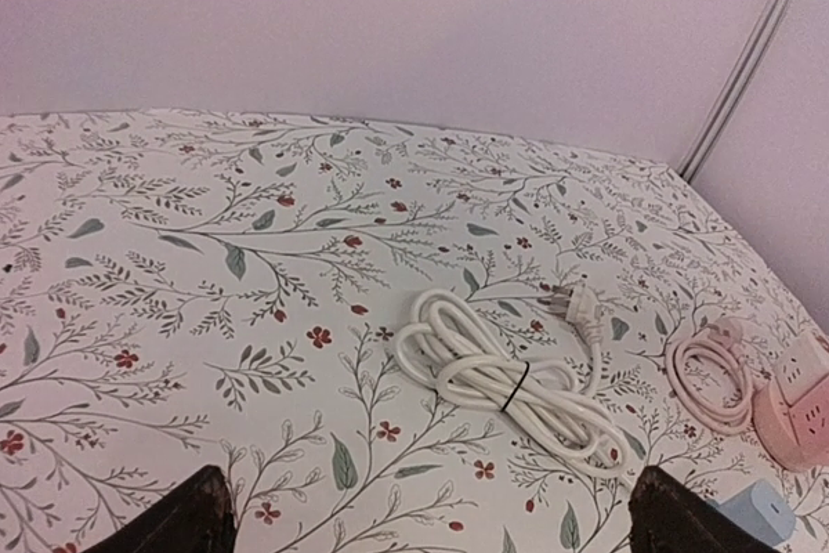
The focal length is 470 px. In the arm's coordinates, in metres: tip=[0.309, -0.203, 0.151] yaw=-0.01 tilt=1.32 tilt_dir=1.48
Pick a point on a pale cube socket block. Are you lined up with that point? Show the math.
Pale cube socket block: at (813, 355)
Going straight down, the gripper lands: below the image
Error right in the image ≈ 0.388 m
Error up in the image ≈ 0.161 m
Image right, in the arm's axes = (cos(yaw), sin(yaw)) = (cos(-0.01), sin(-0.01)) = (1.000, -0.010)
Image up, in the arm's axes = (-sin(yaw), cos(yaw)) = (0.010, 1.000)
Move = error right × image right + error up × image up = 0.388 × (1.000, -0.010) + 0.161 × (0.010, 1.000) = (0.390, 0.157) m
New position = tip + move = (0.309, -0.203) + (0.390, 0.157) = (0.699, -0.046) m
Length of the move = √(0.390² + 0.157²) = 0.420 m
Lined up (within 0.02 m)? 0.420 ≥ 0.02, so no
